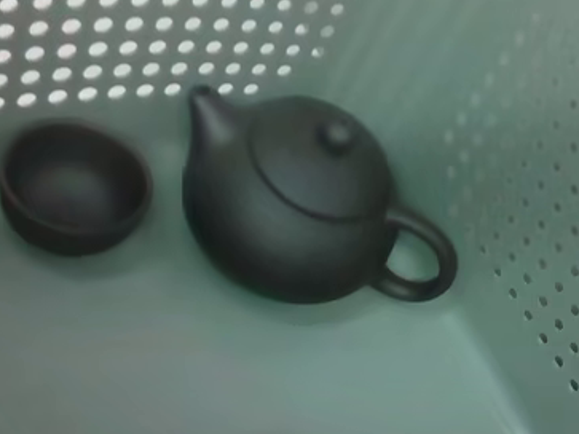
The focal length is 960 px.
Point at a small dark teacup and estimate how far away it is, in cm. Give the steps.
Pixel: (77, 185)
Endpoints: (4, 156), (139, 224)
Span in the image = √((139 − 4)² + (224 − 156)²) = 151 px
Actual span ≈ 4.9 cm
Depth = focal length × actual span / span in the image = 960 × 4.9 / 151 = 31.2 cm
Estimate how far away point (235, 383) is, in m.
0.325
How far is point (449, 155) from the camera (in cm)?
37.3
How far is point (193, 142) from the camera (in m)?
0.346
